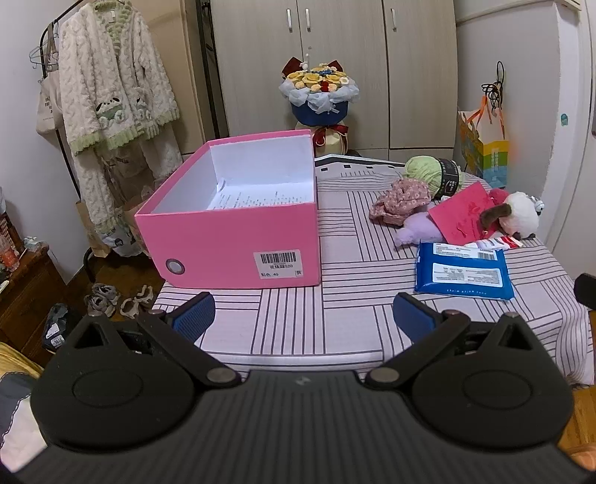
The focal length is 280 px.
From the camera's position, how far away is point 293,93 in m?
0.824

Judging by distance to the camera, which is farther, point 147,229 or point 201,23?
point 201,23

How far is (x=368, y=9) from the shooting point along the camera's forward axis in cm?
84.5

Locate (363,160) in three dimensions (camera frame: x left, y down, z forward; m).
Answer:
(-0.160, -0.177, 0.681)

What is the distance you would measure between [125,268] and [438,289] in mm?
1647

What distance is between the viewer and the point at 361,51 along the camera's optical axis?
95.5 centimetres

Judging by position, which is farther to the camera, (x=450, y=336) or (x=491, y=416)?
(x=450, y=336)

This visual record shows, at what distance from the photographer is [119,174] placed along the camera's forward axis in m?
1.319

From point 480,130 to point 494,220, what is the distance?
57.9 cm

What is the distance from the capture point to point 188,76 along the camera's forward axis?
108.9 centimetres

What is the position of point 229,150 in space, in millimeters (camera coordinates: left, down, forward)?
(139, -154, 518)

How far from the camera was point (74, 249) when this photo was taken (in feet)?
3.980

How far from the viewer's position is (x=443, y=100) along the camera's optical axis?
1048 mm

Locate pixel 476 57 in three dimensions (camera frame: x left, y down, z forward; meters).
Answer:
(-0.733, -0.716, 0.816)

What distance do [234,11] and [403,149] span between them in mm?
972

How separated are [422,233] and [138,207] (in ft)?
3.669

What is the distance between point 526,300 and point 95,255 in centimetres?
177.4

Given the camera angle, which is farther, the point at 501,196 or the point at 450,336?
the point at 501,196

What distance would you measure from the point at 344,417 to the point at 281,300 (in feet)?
0.898

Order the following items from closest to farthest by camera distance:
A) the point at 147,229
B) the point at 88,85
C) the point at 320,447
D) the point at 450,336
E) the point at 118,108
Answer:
the point at 320,447 < the point at 450,336 < the point at 147,229 < the point at 88,85 < the point at 118,108

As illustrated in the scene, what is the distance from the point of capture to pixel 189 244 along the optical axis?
290mm

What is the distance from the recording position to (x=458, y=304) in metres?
0.275

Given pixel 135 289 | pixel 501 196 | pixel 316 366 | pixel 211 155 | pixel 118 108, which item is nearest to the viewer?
pixel 316 366
